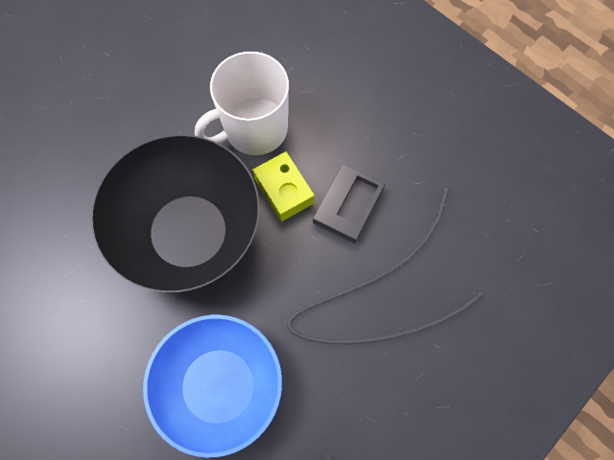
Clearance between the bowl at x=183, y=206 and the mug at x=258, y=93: 0.3 in
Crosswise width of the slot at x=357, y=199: 1.1 in
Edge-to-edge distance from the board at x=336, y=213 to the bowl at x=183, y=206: 2.8 in
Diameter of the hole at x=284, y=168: 0.4 in
